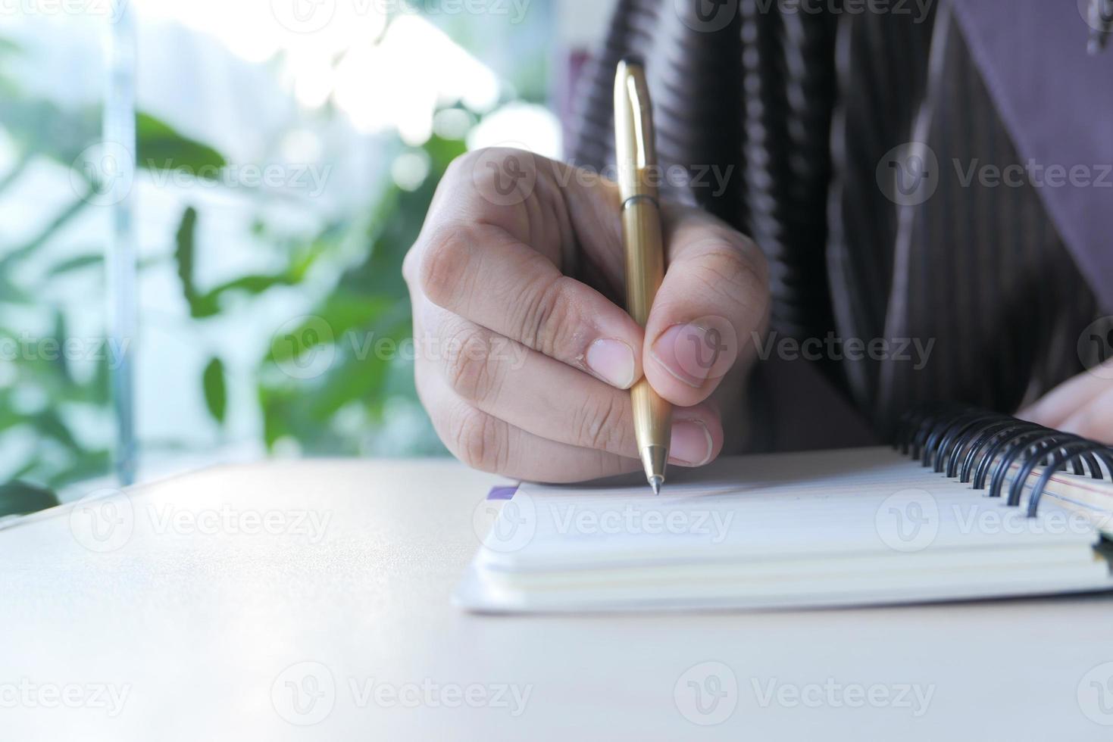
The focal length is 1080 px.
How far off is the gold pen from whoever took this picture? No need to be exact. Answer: 30 cm from the camera.
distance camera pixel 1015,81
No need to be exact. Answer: Approximately 39 cm.
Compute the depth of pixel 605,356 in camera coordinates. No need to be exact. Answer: It's 28 cm away.
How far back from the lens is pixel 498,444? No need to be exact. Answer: 30 cm or so.
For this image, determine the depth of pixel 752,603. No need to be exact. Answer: 21 cm, roughly.
